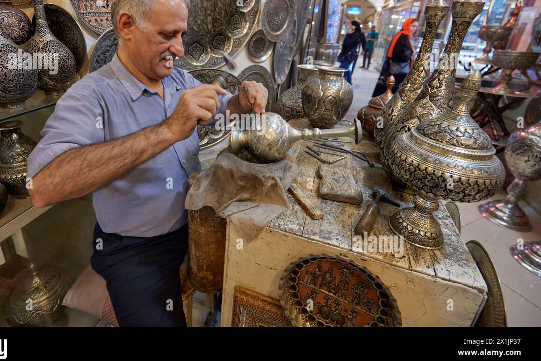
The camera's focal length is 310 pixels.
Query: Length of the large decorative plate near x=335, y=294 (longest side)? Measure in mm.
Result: About 323 mm.
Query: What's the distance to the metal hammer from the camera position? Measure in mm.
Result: About 860 mm.
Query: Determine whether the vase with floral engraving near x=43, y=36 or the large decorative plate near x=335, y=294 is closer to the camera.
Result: The large decorative plate.
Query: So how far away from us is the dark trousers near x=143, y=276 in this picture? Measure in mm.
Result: About 994 mm.
